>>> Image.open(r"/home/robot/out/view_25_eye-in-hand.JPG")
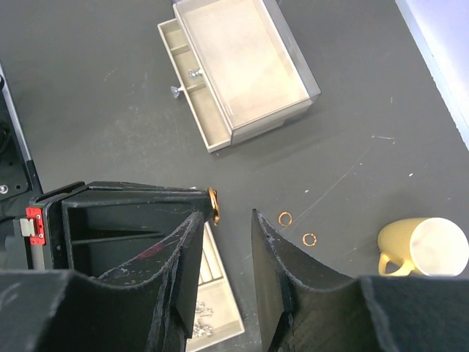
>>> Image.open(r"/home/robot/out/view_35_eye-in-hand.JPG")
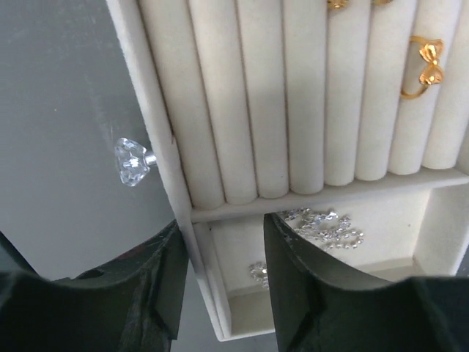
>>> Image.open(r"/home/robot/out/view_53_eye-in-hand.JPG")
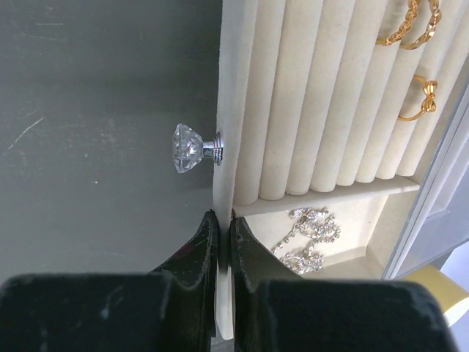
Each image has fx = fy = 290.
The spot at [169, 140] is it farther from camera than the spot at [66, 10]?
yep

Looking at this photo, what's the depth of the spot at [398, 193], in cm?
20.8 cm

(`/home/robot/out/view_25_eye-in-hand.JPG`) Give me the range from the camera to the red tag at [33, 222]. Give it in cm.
14.1 cm

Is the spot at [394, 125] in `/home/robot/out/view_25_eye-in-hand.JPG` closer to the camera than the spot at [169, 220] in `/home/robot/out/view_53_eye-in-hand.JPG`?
nope

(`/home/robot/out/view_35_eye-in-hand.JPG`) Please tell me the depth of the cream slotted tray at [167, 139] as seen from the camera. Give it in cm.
9.8 cm

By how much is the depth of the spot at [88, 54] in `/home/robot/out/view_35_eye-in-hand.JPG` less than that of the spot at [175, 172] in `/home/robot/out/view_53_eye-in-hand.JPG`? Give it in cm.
11.4 cm

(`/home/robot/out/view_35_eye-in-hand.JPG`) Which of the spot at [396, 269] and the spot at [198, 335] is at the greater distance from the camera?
the spot at [198, 335]

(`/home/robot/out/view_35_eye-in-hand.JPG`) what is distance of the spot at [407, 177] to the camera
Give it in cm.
12.5 cm

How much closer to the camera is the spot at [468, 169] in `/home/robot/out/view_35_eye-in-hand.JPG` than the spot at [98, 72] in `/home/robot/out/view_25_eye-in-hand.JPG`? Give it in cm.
36.5 cm

